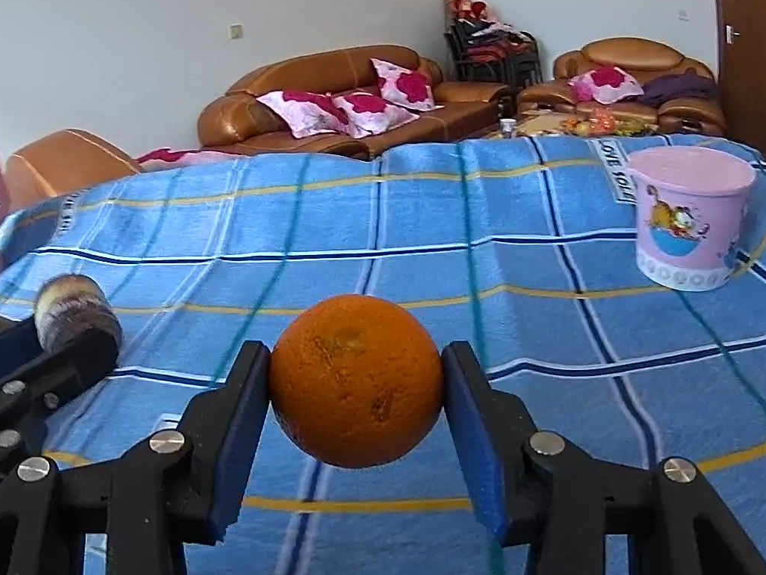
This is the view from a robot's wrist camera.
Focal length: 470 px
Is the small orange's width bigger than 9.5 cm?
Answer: No.
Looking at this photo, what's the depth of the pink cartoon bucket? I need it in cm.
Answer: 23.9 cm.
